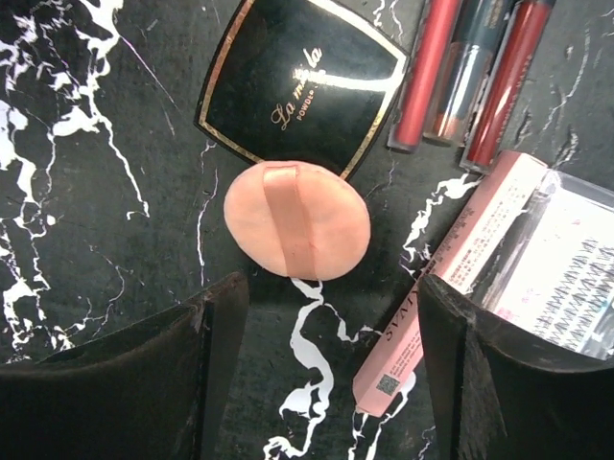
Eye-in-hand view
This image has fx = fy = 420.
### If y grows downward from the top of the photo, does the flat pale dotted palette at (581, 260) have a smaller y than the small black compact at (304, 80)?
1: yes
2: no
2

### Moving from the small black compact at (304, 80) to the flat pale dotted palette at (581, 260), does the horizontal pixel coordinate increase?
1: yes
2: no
1

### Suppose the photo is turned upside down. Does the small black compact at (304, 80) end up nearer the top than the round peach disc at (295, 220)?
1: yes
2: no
2

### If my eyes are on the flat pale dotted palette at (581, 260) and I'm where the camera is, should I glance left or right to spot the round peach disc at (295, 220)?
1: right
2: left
2

